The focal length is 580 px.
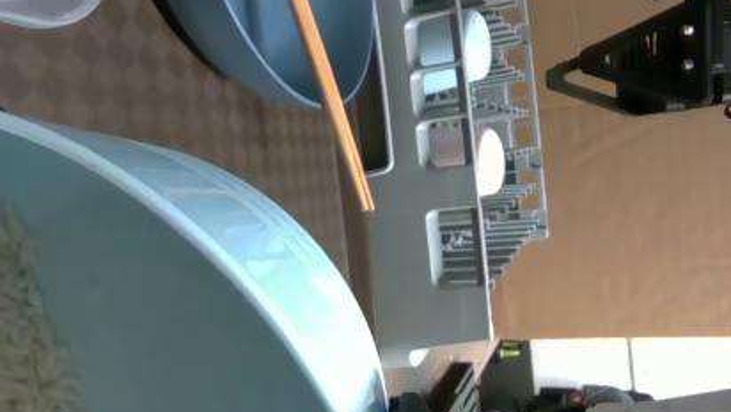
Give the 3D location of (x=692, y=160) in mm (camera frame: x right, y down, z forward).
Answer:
(528, -73, 918)

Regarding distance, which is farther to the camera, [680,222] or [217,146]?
[680,222]

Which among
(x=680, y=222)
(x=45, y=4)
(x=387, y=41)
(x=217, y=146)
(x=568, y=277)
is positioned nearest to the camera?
(x=45, y=4)

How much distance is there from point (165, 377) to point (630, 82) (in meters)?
0.348

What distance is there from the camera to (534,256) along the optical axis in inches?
40.58

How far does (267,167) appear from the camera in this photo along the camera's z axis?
35.2 centimetres

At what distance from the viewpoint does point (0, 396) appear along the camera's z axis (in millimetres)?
127

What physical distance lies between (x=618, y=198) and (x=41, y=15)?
3.230ft

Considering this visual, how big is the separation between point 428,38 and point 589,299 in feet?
2.357

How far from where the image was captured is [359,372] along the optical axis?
0.275 feet

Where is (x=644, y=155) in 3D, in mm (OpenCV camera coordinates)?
(461, -83, 943)

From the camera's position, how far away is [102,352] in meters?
0.133

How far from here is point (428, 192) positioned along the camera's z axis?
0.456 metres

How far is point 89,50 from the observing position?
23.7 cm

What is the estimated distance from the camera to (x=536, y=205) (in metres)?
0.898

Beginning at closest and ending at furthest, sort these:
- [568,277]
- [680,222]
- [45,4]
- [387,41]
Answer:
[45,4], [387,41], [680,222], [568,277]

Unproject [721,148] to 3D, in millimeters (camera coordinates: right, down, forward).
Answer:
(564, -91, 901)

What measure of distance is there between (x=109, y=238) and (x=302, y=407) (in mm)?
54

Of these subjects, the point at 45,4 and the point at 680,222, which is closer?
the point at 45,4

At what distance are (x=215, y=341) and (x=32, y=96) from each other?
5.58 inches

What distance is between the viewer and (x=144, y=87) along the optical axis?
0.865 feet

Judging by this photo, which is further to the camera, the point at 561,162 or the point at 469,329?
the point at 561,162

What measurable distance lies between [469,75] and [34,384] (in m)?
0.402
